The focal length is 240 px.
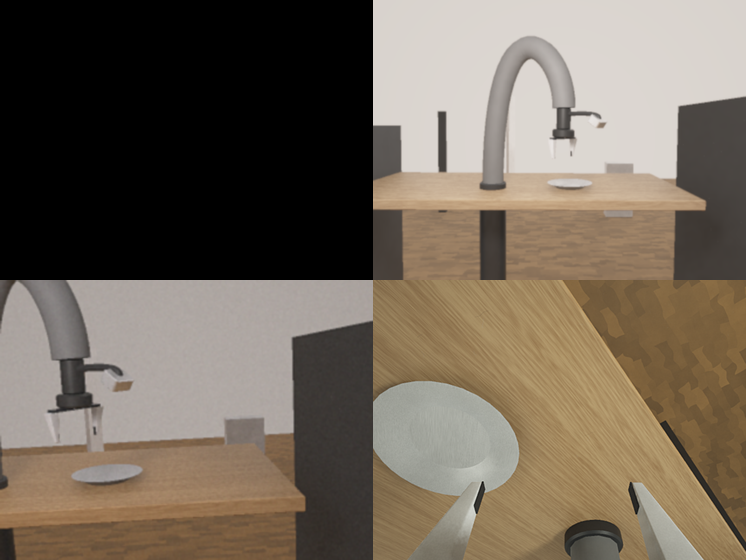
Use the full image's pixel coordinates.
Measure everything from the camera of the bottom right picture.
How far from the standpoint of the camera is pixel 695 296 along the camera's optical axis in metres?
0.835

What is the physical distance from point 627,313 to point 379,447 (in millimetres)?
850

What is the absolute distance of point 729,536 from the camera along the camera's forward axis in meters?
0.386

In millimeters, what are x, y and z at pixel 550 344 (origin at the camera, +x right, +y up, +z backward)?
(-8, 67, -216)

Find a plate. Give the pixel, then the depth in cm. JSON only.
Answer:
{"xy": [442, 438], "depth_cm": 26.9}

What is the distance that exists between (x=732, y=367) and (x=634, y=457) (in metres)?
0.954

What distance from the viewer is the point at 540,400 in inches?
9.78

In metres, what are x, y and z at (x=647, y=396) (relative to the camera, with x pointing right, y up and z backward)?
(0.384, 0.100, -1.054)

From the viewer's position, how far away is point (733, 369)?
0.984 m

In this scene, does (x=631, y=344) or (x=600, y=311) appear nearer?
(x=600, y=311)

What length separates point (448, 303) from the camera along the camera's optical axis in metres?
0.197

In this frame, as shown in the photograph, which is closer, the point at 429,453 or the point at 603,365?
the point at 603,365

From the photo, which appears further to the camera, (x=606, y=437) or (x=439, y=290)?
(x=606, y=437)

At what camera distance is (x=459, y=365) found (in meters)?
0.227

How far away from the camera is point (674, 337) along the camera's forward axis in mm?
913

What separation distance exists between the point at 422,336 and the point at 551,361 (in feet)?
0.378

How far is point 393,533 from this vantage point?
37.9cm

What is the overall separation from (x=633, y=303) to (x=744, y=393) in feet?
2.105
